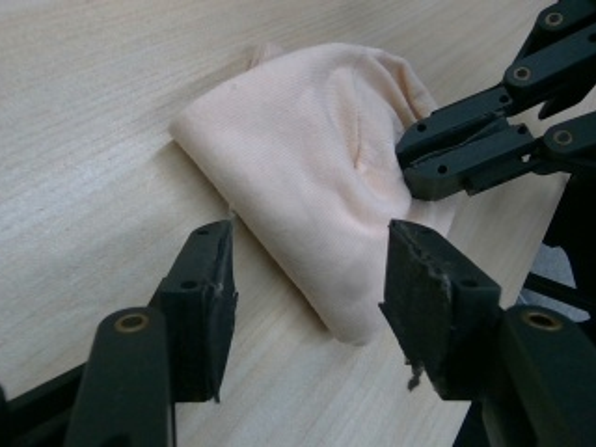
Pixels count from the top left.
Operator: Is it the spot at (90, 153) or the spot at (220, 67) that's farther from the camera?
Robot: The spot at (220, 67).
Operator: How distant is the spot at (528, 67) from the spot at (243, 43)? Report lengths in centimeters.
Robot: Approximately 9.7 centimetres.
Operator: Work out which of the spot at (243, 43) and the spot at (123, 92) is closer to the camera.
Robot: The spot at (123, 92).
